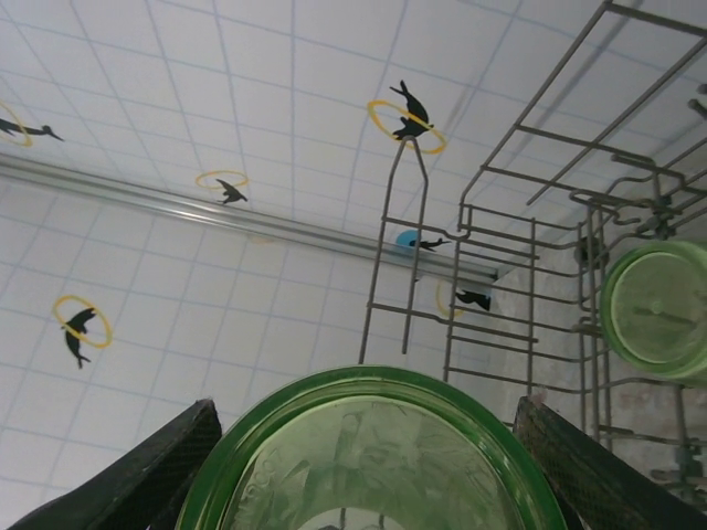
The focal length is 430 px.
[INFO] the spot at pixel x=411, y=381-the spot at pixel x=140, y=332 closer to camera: the spot at pixel x=411, y=381
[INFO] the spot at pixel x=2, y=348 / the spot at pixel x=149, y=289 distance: 23.1 centimetres
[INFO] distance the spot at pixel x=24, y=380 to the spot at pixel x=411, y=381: 79.5 centimetres
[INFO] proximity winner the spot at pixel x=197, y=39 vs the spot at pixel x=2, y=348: the spot at pixel x=197, y=39
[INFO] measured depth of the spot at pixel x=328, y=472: 8.9 centimetres
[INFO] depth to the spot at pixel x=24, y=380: 66.3 centimetres
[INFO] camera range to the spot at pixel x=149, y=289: 73.5 centimetres
